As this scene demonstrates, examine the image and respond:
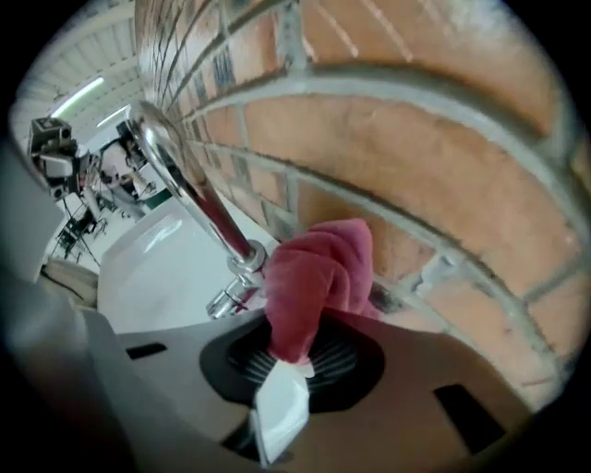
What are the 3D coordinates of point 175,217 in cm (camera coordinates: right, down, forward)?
(-34.4, -4.9, 32.9)

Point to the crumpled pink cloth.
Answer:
[319, 277]

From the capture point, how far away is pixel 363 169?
0.065 meters

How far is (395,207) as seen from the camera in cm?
6.2

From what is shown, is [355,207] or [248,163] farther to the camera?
[248,163]

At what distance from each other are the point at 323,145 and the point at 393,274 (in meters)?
0.097

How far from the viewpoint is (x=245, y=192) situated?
0.189m

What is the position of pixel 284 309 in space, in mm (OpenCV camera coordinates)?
(-6, 45, 78)

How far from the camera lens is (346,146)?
0.201ft

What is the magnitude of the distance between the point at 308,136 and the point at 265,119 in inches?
1.66

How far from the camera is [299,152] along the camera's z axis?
0.281ft

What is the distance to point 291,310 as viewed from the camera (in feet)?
0.254

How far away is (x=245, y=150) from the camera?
126mm

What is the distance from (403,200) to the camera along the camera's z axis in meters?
0.057

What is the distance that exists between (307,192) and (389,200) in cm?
5.8

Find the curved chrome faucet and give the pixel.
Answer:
[189, 185]

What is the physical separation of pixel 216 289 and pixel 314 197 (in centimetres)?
22.1

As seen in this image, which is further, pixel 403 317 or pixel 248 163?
pixel 248 163

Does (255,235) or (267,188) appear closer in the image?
(267,188)
